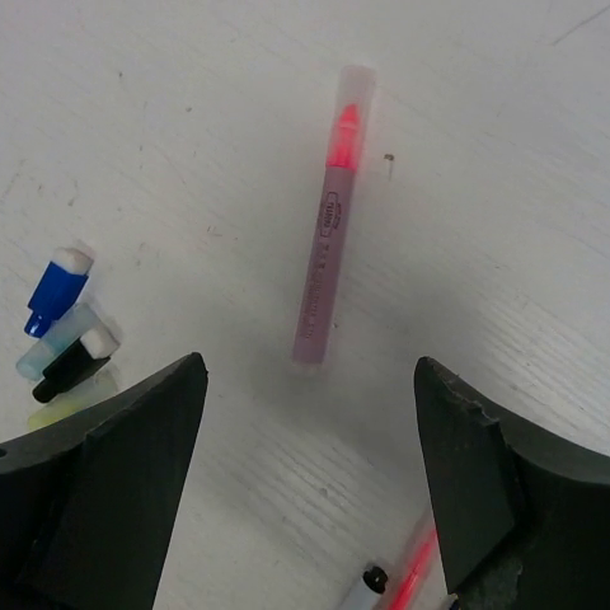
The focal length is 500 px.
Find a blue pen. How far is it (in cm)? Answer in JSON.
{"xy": [62, 282], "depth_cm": 20.8}
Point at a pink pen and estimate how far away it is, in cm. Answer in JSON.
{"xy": [356, 89], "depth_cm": 19.7}
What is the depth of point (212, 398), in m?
0.206
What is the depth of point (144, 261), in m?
0.213
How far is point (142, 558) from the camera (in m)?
0.103
